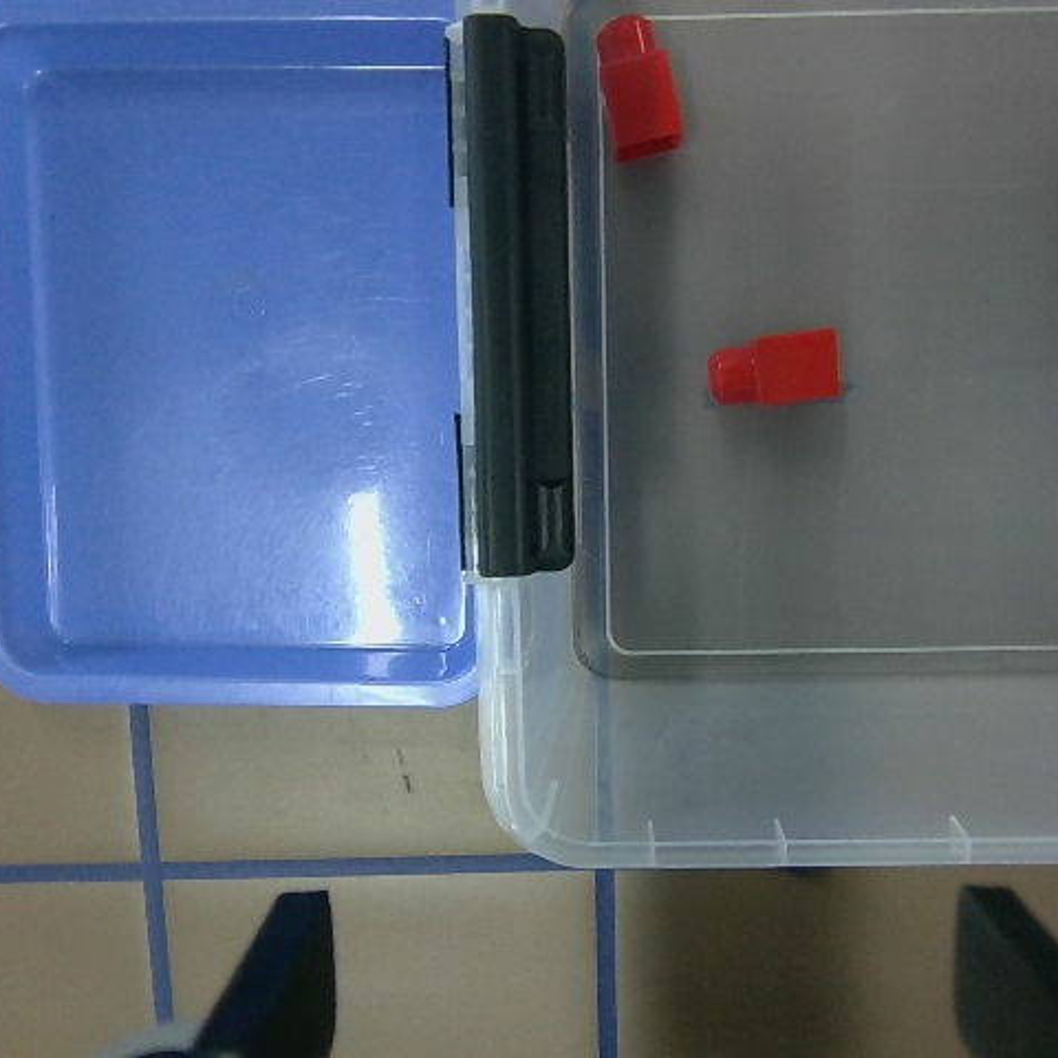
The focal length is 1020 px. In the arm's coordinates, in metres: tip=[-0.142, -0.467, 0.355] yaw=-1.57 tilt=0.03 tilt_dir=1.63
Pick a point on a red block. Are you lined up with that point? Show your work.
Red block: at (779, 369)
Where the gripper would land: (617, 572)
Gap right in the image ≈ 0.074 m
Gap up in the image ≈ 0.098 m
Image right, in the arm's axes = (cos(yaw), sin(yaw)) = (cos(-1.57), sin(-1.57)) = (0.001, -1.000)
Image up, in the arm's axes = (-sin(yaw), cos(yaw)) = (1.000, 0.001)
Move = gap right × image right + gap up × image up = 0.074 × (0.001, -1.000) + 0.098 × (1.000, 0.001) = (0.098, -0.074) m
Goal = tip + move = (-0.142, -0.467) + (0.098, -0.074) = (-0.044, -0.541) m
Length of the move = √(0.098² + (-0.074)²) = 0.123 m
Lined up (within 0.02 m)? 0.123 ≥ 0.02, so no
